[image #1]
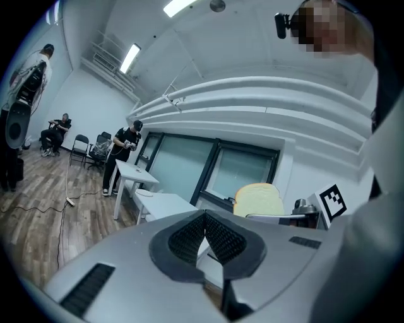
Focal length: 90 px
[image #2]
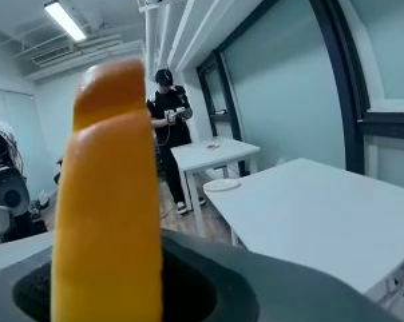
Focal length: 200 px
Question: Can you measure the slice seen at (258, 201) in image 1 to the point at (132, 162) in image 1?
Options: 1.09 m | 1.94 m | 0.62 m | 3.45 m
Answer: 3.45 m

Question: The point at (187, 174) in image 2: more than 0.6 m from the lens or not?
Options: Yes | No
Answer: Yes

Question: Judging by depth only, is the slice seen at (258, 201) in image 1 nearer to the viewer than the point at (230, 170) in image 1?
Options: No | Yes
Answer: Yes

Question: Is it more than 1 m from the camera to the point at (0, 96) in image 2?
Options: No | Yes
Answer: Yes

